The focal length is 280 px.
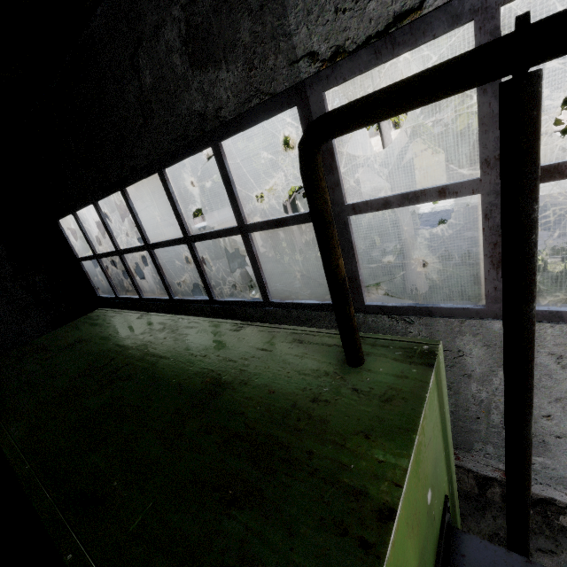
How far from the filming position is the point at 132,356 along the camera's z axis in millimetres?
3152

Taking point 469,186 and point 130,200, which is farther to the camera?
point 130,200

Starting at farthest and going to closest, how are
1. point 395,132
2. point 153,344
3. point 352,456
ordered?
point 395,132
point 153,344
point 352,456

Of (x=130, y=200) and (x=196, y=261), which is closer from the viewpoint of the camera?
(x=196, y=261)

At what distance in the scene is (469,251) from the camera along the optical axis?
9.92 m

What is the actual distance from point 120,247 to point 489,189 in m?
6.63

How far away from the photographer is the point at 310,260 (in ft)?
48.1

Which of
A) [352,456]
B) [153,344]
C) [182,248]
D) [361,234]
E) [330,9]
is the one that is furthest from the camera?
[361,234]

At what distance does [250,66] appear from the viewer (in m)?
2.84

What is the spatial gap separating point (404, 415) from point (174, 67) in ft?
13.8

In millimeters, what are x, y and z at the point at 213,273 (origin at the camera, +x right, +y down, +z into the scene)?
(-3181, -466, 12969)

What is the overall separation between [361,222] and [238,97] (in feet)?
56.1

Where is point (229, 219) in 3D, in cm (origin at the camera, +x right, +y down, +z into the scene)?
(-262, -309, 1362)

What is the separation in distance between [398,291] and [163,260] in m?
10.1

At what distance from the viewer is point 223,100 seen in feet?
10.4

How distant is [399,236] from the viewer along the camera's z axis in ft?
28.5

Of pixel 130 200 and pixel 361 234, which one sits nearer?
pixel 130 200

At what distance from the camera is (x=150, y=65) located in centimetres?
352

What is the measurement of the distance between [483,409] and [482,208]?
2.19 metres

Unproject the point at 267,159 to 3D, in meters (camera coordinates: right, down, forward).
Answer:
(-0.76, -6.12, 13.94)

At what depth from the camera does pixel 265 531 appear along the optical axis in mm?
1203

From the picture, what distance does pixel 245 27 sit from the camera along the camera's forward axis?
2705 millimetres

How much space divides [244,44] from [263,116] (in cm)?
63
